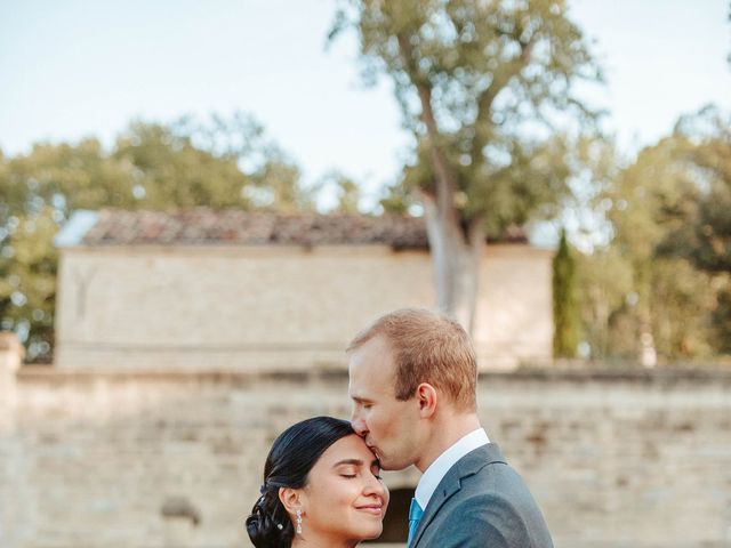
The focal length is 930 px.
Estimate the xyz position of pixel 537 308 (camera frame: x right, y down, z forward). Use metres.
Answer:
(3.77, 0.76, 20.36)

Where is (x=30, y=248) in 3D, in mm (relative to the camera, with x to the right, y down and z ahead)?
(-10425, -799, 28906)

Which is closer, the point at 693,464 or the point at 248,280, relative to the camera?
the point at 693,464

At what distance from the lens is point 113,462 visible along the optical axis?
41.1 feet

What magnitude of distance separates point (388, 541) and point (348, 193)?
2231 centimetres

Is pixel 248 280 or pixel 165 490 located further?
pixel 248 280

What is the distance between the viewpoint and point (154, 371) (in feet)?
41.5

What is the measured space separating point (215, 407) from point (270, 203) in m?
22.1

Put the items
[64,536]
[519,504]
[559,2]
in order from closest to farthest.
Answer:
1. [519,504]
2. [64,536]
3. [559,2]

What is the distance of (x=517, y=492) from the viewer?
2217 millimetres

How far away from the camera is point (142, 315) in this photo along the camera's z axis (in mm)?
20156

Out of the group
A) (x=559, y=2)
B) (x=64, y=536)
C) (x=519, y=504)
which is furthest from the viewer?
(x=559, y=2)

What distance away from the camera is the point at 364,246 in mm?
19844

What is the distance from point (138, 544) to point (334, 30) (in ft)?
38.3

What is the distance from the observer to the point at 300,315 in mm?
20344

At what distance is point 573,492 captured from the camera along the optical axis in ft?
41.1

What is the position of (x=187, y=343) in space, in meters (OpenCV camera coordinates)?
(-3.86, 1.50, 20.22)

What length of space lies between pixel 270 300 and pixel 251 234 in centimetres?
149

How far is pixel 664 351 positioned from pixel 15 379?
2719 centimetres

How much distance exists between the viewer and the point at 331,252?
20.1 metres

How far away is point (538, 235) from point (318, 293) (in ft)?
16.7

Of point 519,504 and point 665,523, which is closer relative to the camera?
point 519,504

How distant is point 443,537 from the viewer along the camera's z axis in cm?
212
